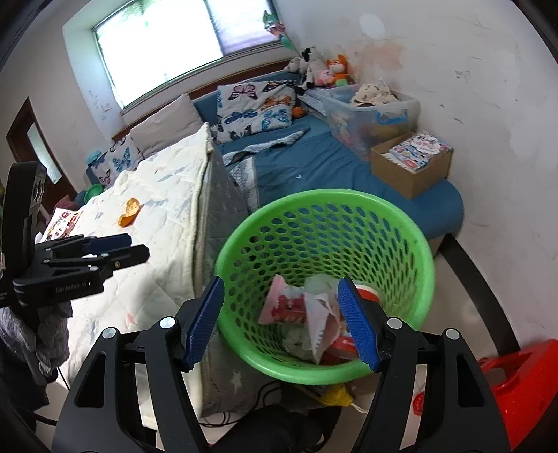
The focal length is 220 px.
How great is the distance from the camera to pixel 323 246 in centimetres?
39.1

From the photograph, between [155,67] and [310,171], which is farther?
[155,67]

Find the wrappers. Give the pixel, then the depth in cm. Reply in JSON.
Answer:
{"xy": [300, 307], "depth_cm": 30.4}

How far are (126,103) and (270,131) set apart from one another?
201.4 centimetres

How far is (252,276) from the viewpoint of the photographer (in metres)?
0.328

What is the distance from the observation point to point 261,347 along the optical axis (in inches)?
8.70

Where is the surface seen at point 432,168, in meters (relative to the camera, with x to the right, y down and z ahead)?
(0.509, -0.189, 0.572)

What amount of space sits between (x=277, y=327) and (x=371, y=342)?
0.294 metres

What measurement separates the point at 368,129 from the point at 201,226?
0.705 m

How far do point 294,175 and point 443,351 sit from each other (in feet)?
2.786

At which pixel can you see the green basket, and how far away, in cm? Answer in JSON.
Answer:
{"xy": [412, 244], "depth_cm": 23.0}

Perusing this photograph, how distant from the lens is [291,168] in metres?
0.912

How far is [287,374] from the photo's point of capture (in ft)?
0.530

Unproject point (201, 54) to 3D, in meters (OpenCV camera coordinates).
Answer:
(-0.868, -1.858, 1.677)

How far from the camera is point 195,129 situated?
1424 millimetres

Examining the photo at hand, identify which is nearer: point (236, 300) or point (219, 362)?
point (219, 362)

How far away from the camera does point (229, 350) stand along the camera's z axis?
0.660 feet

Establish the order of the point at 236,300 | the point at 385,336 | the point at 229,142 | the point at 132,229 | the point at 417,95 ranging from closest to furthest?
the point at 385,336
the point at 236,300
the point at 132,229
the point at 417,95
the point at 229,142

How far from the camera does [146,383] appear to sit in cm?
14.1
